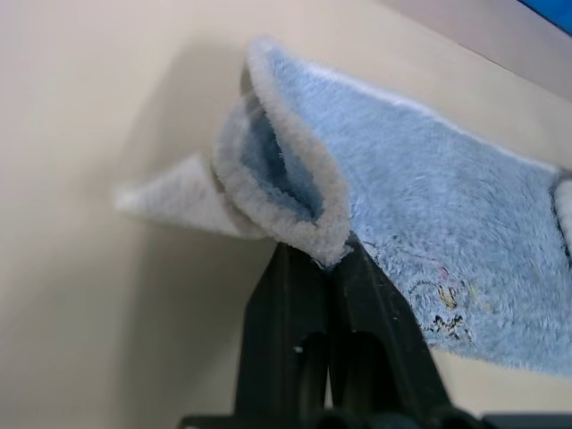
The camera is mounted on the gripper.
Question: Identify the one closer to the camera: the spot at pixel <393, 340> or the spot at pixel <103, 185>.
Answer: The spot at pixel <393, 340>

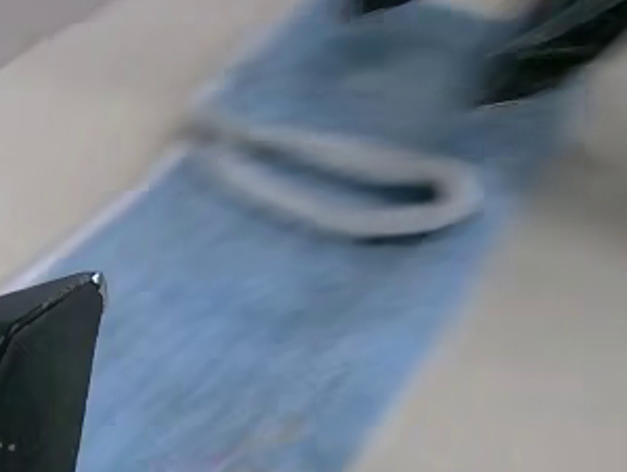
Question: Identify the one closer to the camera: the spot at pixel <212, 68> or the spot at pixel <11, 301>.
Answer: The spot at pixel <11, 301>

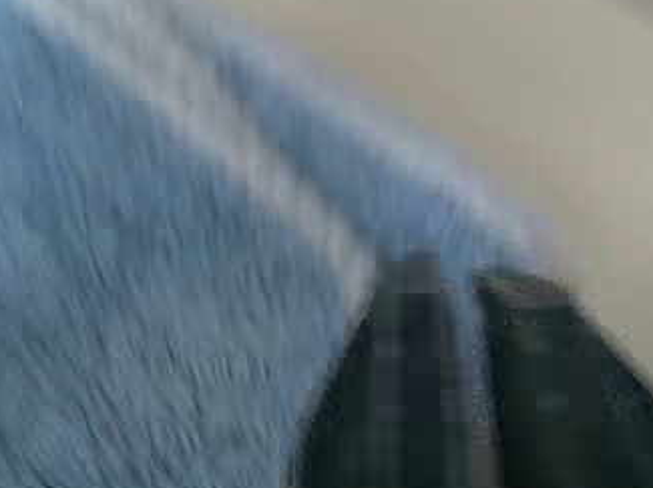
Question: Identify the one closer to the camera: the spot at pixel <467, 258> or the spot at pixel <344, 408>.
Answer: The spot at pixel <344, 408>

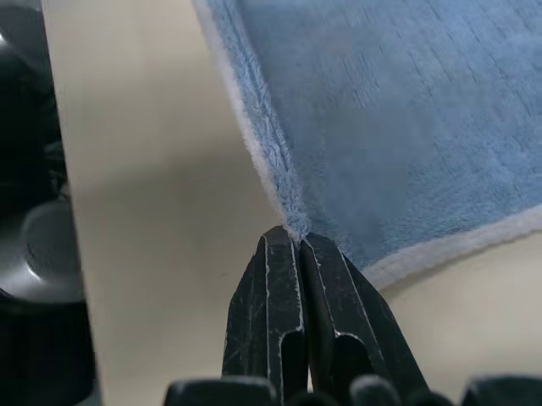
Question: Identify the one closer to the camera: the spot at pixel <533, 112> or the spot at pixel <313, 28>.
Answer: The spot at pixel <533, 112>

